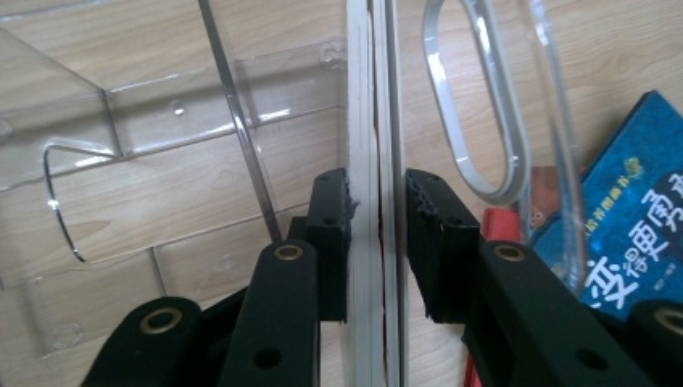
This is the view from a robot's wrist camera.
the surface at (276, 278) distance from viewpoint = 64mm
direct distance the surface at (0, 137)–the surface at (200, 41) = 126mm
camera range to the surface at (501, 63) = 105mm
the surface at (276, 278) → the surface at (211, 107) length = 184mm
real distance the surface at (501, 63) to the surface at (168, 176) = 193mm
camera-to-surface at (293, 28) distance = 228mm
